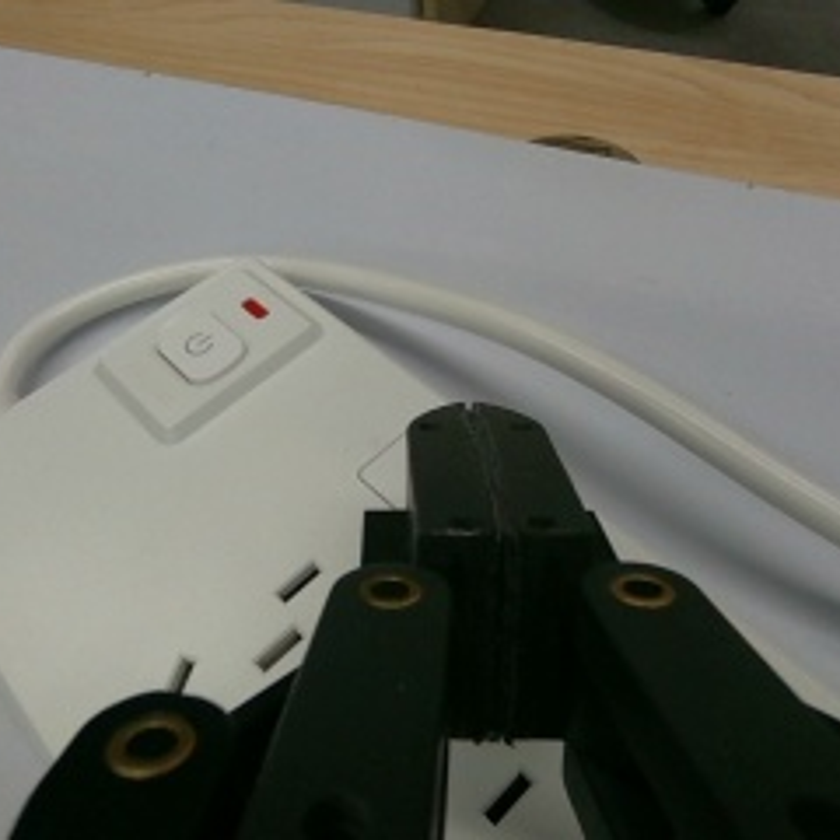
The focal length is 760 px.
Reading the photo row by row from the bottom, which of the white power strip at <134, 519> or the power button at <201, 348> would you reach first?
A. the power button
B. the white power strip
B
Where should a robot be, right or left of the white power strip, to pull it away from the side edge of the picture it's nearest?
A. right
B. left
A
